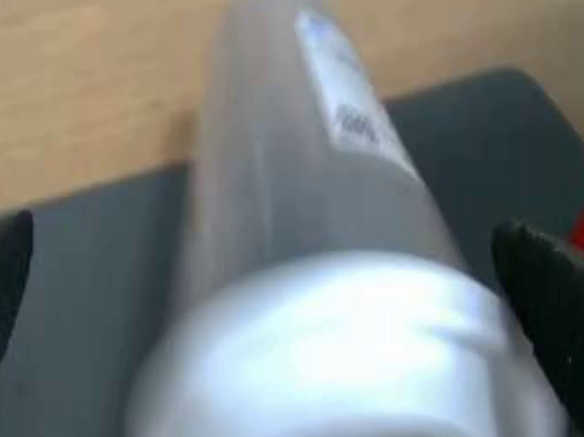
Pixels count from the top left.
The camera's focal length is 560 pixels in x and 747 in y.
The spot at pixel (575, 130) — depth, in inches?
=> 10.4
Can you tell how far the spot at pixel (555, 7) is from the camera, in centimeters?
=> 30.8
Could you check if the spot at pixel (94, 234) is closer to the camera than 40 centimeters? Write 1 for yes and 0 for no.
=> 1
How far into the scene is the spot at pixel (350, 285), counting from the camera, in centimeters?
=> 10.0
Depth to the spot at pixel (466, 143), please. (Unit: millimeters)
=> 250
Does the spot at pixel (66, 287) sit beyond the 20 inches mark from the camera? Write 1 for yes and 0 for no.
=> 0
